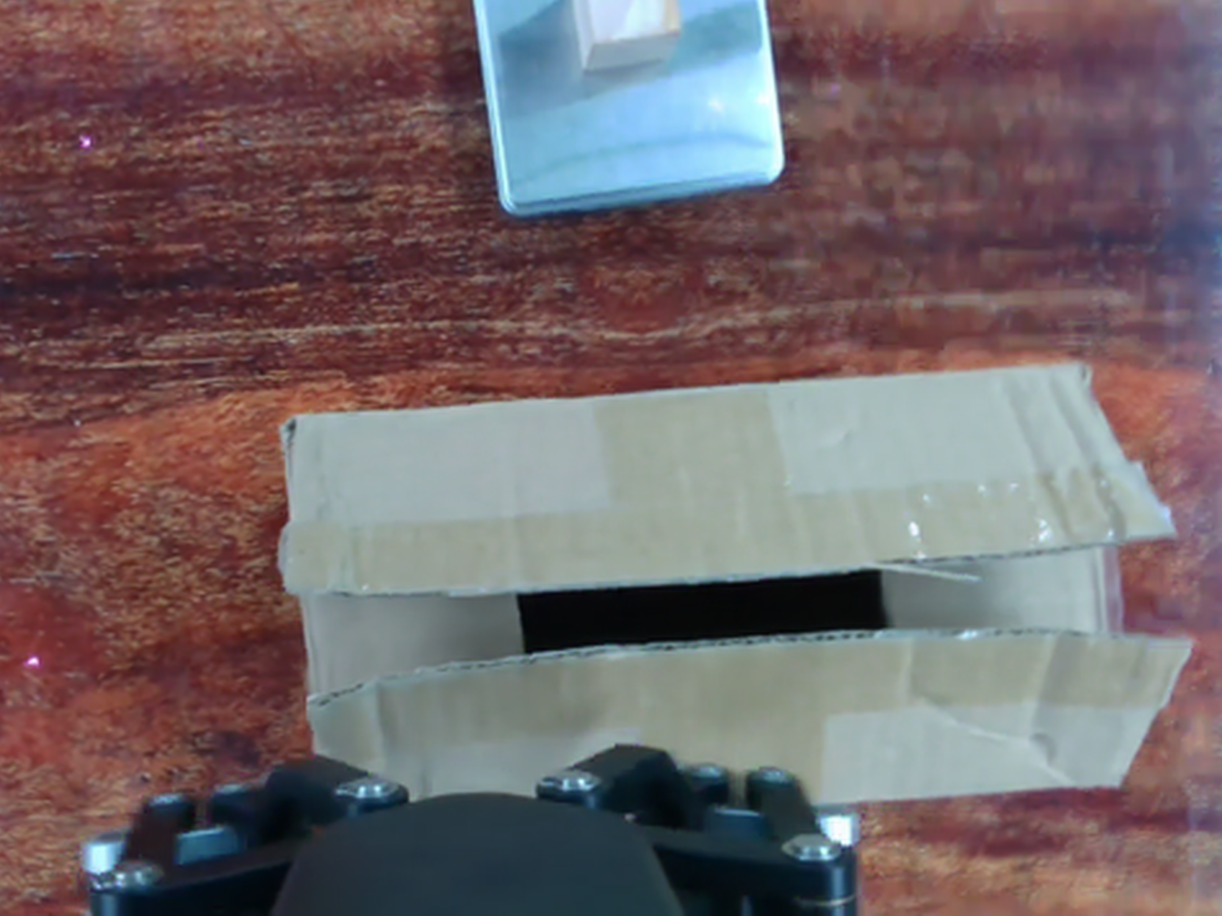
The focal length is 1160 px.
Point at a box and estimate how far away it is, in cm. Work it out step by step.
Pixel: (948, 482)
Endpoints: (308, 624), (1112, 574)
Size in the image = sqrt((1112 - 308)^2 + (624 - 574)^2) = 806 px
Real size: about 20.8 cm
Depth = focal length * real size / size in the image = 1160 * 20.8 / 806 = 29.9 cm
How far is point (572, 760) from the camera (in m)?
0.288
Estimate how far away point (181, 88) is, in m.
0.442
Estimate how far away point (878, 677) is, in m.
0.279
